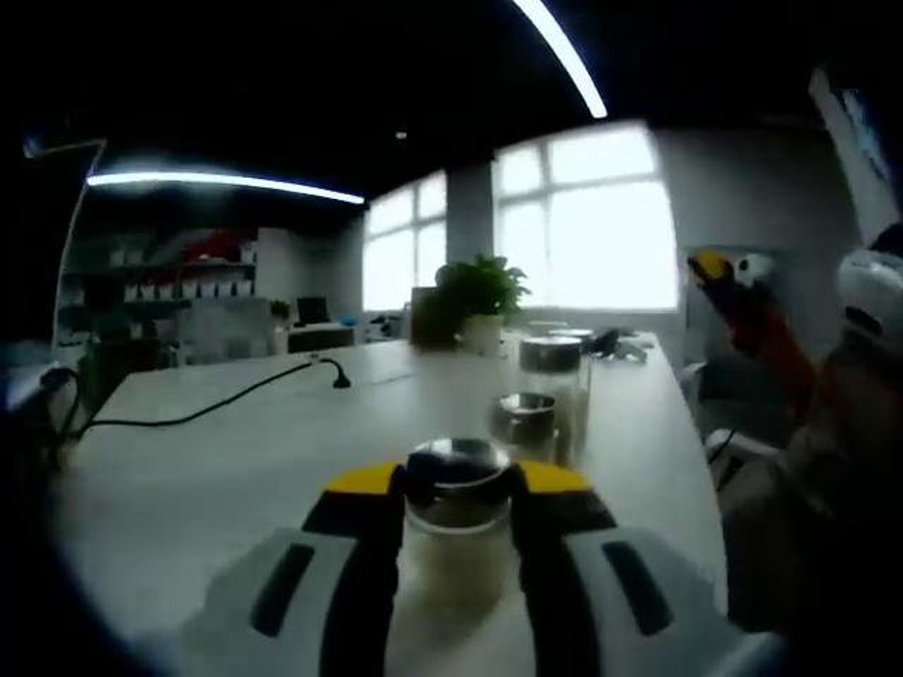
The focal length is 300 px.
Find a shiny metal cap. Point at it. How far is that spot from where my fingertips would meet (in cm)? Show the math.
Where the fingertips would meet: at (454, 450), depth ≈ 12.4 cm
Shiny metal cap: at (543, 353), depth ≈ 23.3 cm
Forward = object depth - fingertip depth = 23.3 - 12.4 = 10.9 cm
Right of the fingertips ≈ 7.1 cm
Down from the fingertips ≈ -3.7 cm
Distance = √(forward² + right² + down²) = √(10.9² + 7.1² + (-3.7)²) = 13.5 cm
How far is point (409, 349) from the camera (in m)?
1.178
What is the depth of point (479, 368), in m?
0.774
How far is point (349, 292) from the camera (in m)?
4.993
